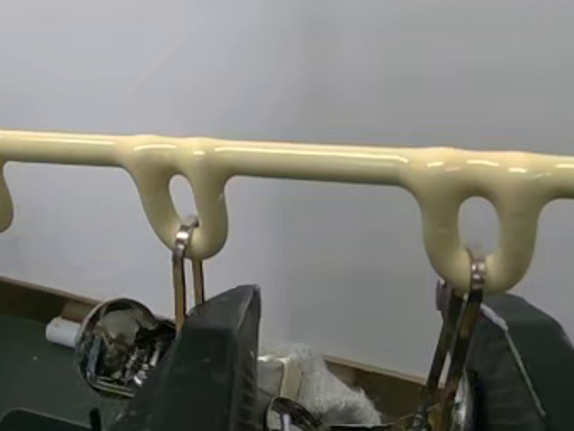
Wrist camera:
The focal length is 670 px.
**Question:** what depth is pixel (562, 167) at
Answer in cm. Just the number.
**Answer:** 8.1

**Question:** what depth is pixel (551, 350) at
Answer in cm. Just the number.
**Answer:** 7.5

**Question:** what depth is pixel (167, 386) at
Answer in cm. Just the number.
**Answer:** 7.2

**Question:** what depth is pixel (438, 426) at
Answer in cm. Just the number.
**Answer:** 9.0

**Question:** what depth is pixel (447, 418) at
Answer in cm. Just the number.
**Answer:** 8.9

